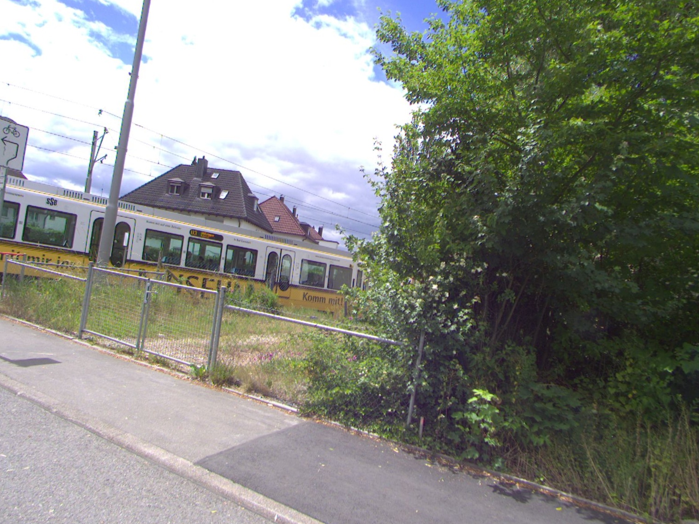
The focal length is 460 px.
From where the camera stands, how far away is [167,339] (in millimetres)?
8177

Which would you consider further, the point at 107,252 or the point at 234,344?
the point at 107,252

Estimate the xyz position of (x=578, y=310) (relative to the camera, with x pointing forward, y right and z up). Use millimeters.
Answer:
(5275, 2572, -530)

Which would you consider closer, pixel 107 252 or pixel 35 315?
pixel 35 315

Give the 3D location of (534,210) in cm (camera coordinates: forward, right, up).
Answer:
(433, 170, 46)

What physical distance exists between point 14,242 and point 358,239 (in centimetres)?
1455

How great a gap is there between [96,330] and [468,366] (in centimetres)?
629

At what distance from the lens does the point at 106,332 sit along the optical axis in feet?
24.9

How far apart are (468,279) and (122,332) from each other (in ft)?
19.5

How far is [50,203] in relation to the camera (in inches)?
598

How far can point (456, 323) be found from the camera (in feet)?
15.5

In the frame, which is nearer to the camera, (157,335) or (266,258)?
(157,335)

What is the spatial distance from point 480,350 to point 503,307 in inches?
21.8

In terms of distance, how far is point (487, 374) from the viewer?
4.40m

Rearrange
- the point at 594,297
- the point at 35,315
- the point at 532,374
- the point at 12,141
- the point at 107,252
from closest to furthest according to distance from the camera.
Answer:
the point at 532,374, the point at 594,297, the point at 12,141, the point at 35,315, the point at 107,252

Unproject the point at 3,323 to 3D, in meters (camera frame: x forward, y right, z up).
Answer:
(7.59, -6.01, -1.03)

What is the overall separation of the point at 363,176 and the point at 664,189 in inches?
118

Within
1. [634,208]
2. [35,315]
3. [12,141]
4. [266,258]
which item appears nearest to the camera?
[634,208]

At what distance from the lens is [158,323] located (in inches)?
359

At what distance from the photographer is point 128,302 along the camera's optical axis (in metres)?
10.0

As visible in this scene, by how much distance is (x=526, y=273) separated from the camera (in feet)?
15.5

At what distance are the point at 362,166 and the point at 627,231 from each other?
2645 millimetres

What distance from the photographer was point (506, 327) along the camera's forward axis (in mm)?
4843
